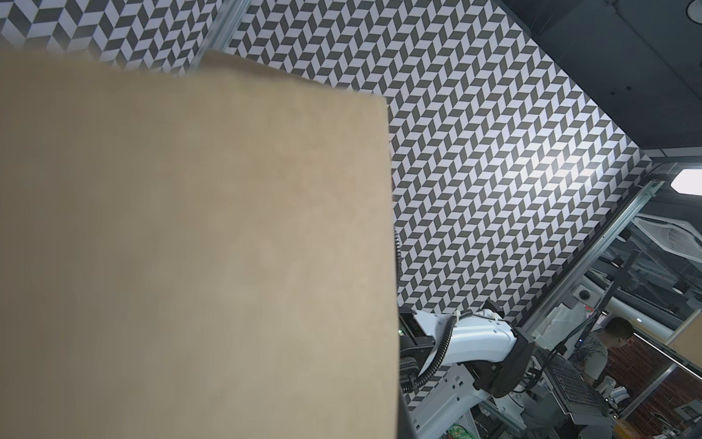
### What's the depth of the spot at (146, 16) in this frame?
0.516 meters

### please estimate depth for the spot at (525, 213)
0.755 meters

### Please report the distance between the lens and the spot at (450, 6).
0.663 meters

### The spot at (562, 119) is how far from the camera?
0.711 meters

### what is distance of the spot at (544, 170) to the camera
0.734 meters

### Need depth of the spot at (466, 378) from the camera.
0.470 meters

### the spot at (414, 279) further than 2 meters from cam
No

